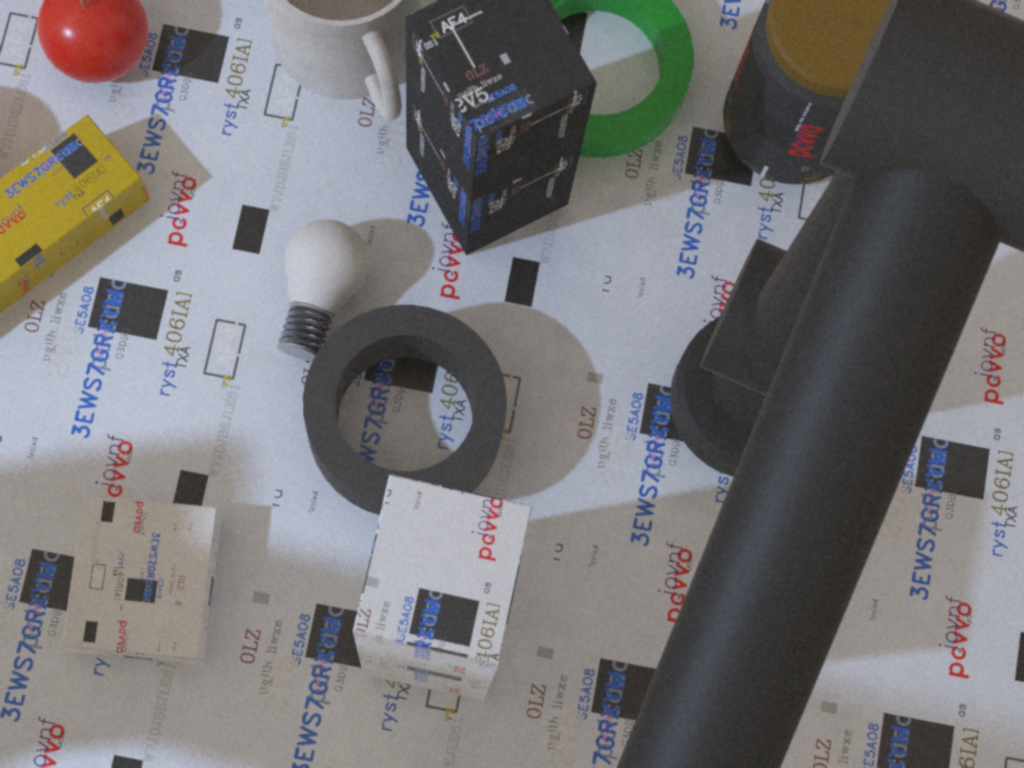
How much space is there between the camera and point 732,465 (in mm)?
1080

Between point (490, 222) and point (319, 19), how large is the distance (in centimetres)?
14.6

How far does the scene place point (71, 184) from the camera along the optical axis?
1.091m

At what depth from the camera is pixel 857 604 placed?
1.094m

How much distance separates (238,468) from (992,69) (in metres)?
0.575

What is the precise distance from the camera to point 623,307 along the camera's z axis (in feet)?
3.705

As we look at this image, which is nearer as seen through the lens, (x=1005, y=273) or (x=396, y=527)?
(x=396, y=527)

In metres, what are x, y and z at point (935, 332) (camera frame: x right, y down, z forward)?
(0.142, -0.017, 0.655)

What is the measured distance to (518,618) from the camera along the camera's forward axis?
42.63 inches

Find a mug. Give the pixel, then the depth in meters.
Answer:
(344,47), 1.078 meters

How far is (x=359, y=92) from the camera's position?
1143mm

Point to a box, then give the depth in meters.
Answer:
(495, 112), 0.957 meters

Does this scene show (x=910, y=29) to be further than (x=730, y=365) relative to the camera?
No

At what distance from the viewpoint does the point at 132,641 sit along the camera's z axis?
104.1 centimetres

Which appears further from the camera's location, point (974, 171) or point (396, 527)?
point (396, 527)

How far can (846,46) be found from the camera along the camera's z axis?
3.341 feet

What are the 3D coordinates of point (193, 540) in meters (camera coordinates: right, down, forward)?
(-0.172, 0.084, 1.056)

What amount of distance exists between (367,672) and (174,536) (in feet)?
0.418

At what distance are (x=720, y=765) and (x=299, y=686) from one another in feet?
1.432
